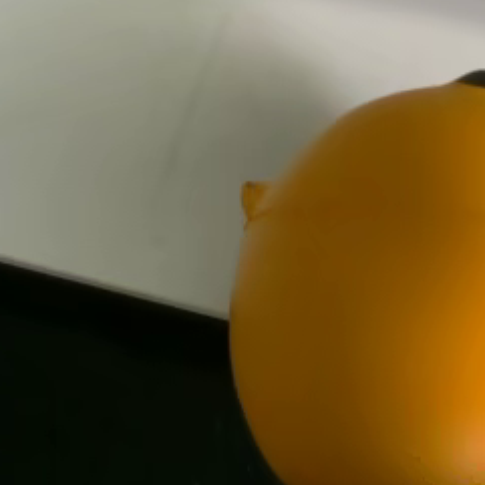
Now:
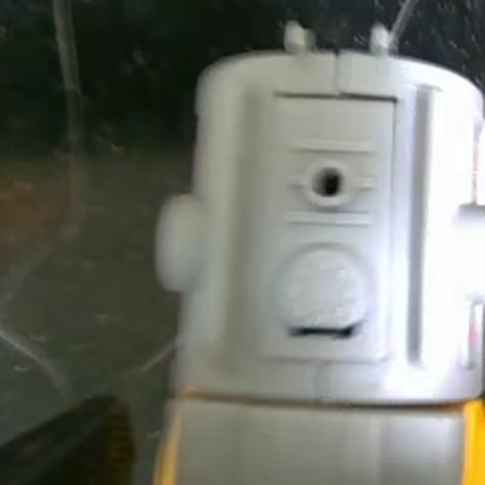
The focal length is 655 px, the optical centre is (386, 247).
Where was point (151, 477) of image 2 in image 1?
on the gripper
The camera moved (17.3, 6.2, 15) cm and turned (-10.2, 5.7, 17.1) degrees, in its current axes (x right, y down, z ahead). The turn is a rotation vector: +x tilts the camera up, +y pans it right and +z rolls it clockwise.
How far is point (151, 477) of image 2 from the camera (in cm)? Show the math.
In image 1: it moves with the camera, so can't triangulate
Estimated depth ≈ 8.2 cm
